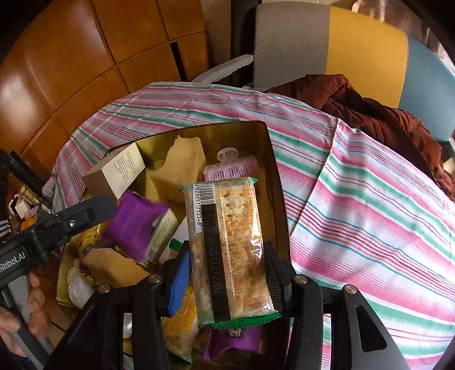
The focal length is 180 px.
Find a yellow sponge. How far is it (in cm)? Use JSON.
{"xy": [184, 165], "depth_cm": 20.2}
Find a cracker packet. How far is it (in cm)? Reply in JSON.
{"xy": [228, 270], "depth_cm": 10.1}
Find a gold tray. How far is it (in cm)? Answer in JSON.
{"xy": [248, 136], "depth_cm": 23.2}
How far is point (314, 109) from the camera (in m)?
0.308
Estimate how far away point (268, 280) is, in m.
0.093
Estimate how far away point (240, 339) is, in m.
0.101
